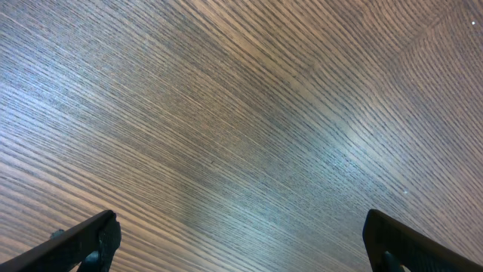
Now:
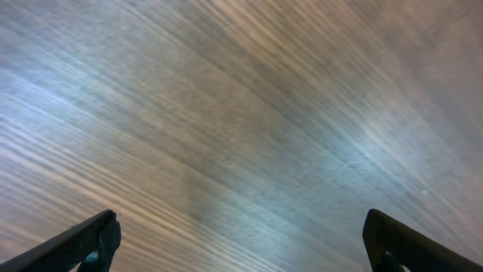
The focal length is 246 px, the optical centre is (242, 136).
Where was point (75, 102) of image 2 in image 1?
[56, 106]
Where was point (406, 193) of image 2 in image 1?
[388, 194]
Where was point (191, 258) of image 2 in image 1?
[178, 261]
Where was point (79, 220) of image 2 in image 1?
[64, 225]
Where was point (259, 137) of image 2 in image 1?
[244, 140]
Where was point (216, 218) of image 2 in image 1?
[203, 221]
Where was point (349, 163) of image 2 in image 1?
[332, 165]
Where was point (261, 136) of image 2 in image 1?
[245, 139]
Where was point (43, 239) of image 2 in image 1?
[27, 245]
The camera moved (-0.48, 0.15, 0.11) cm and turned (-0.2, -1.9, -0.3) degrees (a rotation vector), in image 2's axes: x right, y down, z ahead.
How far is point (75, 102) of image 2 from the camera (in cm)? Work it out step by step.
In image 1: (56, 106)
Lens distortion: small
With the camera's turn undone = (56, 106) rotated by (0.2, 1.9, 0.3) degrees = (69, 105)
Disparity in x = 69 − 75 = -6 px, too small to triangulate
Depth ≈ 14.1 cm
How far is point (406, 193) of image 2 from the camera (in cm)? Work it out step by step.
In image 1: (388, 194)
Lens distortion: small
With the camera's turn undone = (388, 194) rotated by (0.2, 1.9, 0.3) degrees = (399, 195)
Disparity in x = 399 − 406 = -7 px, too small to triangulate
Depth ≈ 18.7 cm
